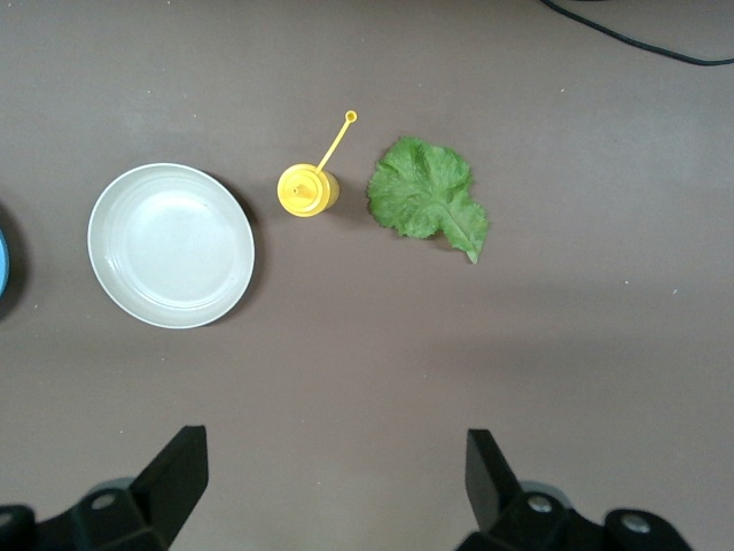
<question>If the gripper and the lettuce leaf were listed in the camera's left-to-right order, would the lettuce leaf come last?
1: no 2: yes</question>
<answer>2</answer>
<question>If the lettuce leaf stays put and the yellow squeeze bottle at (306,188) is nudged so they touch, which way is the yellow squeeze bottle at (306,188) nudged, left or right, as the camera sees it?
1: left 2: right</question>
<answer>2</answer>
